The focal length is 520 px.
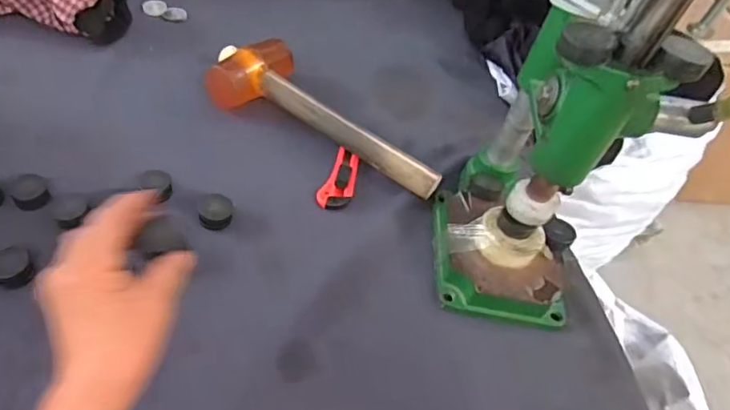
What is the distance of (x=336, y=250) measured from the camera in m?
0.498

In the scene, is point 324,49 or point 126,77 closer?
point 126,77

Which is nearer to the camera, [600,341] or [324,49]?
[600,341]

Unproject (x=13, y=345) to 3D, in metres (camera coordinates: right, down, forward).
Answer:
(-0.279, 0.111, 0.367)

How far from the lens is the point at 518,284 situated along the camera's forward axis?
483 millimetres

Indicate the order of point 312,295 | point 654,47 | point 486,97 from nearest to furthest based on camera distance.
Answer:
point 654,47 < point 312,295 < point 486,97

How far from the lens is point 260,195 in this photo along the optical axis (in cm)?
53.1

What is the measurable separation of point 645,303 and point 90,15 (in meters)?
1.214

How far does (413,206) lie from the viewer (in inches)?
21.99

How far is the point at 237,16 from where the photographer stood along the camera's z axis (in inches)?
30.08

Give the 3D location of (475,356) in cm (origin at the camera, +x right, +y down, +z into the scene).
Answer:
(9.2, 13.2, 45.7)

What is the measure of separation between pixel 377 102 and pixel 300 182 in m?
0.185

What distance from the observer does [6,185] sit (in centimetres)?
45.4

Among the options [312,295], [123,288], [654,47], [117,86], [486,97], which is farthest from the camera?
[486,97]

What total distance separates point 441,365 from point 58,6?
618 mm

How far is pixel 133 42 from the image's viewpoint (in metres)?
0.669

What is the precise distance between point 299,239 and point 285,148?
129mm

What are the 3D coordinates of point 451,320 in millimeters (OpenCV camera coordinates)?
(75, 105, 474)

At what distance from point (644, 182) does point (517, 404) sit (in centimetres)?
44.2

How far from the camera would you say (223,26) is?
73.3 centimetres

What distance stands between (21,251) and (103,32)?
36.6 cm

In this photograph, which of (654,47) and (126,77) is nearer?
(654,47)

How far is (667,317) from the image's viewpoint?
120.4cm
